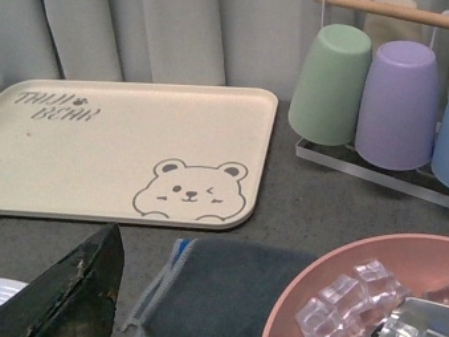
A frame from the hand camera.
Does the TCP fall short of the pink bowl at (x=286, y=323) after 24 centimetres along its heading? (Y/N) N
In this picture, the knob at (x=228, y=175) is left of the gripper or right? can't see any knob
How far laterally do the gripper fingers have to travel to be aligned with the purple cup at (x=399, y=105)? 9.3 centimetres right
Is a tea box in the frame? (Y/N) N
